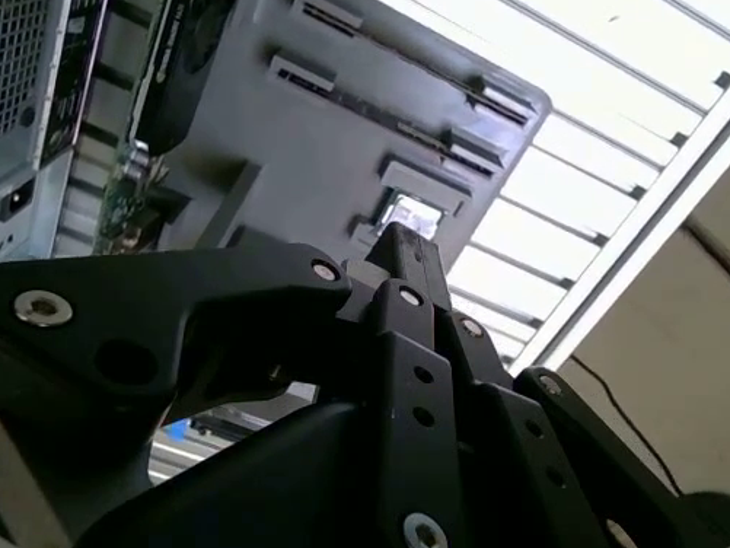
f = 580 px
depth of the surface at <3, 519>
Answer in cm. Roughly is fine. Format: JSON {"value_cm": 7}
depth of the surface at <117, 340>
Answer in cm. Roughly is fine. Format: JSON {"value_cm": 7}
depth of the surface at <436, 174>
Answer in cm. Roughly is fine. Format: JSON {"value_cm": 36}
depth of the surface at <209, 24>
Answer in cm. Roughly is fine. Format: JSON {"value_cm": 28}
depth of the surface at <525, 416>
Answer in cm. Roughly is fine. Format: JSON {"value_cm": 9}
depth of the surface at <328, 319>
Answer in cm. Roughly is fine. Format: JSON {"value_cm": 11}
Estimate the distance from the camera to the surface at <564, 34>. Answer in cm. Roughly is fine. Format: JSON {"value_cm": 32}
